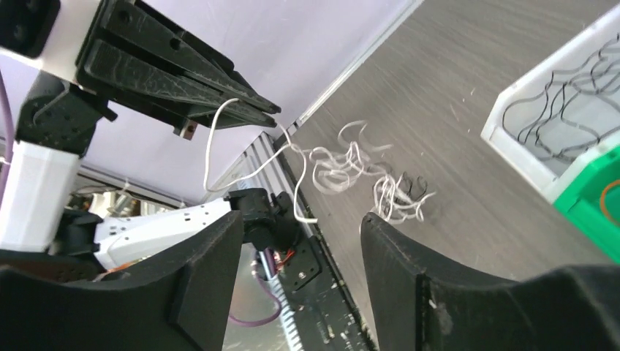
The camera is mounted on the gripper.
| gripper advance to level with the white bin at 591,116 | 8.2 inches |
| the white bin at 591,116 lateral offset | right 13.3 inches |
